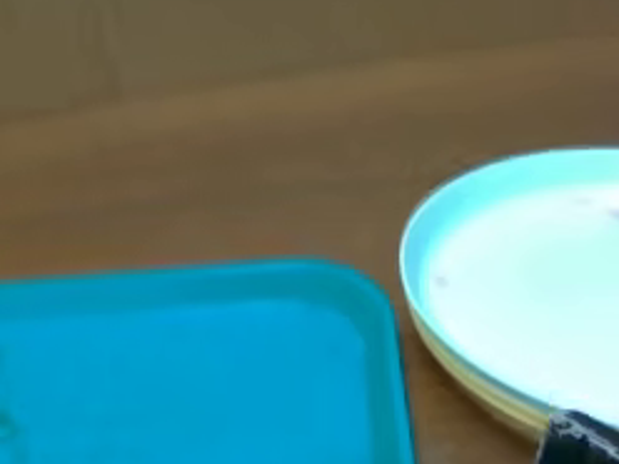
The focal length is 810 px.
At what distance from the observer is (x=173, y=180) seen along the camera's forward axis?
524 millimetres

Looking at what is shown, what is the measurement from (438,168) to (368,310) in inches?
5.48

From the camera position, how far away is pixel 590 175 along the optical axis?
0.435 meters

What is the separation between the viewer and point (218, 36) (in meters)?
0.615

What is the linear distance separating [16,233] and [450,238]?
0.872ft

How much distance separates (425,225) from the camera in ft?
1.316

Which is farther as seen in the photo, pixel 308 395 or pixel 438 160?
pixel 438 160

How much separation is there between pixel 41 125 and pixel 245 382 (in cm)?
34.7

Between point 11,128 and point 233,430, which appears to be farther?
point 11,128

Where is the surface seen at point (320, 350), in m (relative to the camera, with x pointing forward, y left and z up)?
(0.379, -0.003, -0.053)

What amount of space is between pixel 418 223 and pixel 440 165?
0.108 meters

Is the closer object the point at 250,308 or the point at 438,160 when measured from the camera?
the point at 250,308

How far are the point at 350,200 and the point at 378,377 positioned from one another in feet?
0.478

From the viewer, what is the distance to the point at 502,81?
577 millimetres

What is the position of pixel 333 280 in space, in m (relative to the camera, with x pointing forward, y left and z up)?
(0.401, -0.010, -0.023)

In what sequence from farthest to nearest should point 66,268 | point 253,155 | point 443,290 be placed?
point 253,155 > point 66,268 > point 443,290

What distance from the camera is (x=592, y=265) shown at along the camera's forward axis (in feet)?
1.310

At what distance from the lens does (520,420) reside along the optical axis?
1.040ft

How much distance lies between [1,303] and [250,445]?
0.169 m

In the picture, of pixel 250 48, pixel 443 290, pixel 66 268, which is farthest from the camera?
pixel 250 48

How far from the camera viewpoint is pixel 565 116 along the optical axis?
1.732 ft

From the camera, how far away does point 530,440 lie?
1.096 ft

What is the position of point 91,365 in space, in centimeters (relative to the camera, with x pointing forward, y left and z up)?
(38.5, 10.5, -6.5)
